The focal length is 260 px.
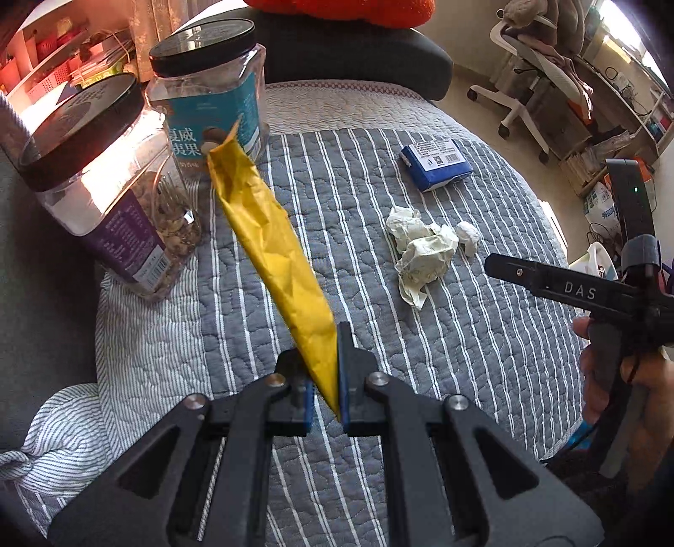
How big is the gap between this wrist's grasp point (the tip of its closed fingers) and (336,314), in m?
0.09

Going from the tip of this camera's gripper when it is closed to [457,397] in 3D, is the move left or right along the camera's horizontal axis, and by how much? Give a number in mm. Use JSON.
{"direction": "right", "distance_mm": 40}

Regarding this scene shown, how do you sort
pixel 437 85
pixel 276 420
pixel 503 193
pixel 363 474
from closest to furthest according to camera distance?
pixel 276 420 → pixel 363 474 → pixel 503 193 → pixel 437 85

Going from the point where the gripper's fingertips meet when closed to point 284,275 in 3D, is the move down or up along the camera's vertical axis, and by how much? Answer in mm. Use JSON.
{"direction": "up", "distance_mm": 31}

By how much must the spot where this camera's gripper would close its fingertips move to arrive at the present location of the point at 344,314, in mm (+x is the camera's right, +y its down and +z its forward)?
(17, 7, 86)

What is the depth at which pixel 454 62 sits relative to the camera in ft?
3.64

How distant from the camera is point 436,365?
21.0 centimetres

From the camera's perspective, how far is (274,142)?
11.30 inches

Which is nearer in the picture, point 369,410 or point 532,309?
point 369,410

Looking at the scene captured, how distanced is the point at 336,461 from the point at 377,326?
0.12 m

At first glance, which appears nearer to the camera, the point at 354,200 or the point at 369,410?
the point at 369,410

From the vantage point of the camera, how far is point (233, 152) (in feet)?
0.27

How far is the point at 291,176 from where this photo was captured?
263mm

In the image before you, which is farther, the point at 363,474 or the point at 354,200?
the point at 354,200

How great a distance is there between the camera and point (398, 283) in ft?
0.78

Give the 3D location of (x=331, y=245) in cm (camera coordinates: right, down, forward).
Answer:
(0.6, -1.8, 24.2)

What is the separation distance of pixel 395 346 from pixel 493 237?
199 millimetres

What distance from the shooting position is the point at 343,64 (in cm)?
34.1

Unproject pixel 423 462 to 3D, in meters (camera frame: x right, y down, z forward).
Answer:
(0.021, 0.043, 0.041)

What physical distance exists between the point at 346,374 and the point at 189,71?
21.4 centimetres

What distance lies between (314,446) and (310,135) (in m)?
0.33

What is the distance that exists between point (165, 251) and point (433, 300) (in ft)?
0.80

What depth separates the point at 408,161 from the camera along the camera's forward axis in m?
0.28

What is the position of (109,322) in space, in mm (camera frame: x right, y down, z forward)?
(-202, 54, 176)

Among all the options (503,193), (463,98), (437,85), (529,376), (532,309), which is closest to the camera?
(529,376)

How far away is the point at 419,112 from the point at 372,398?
439 mm

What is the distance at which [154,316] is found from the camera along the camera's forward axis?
19.2 cm
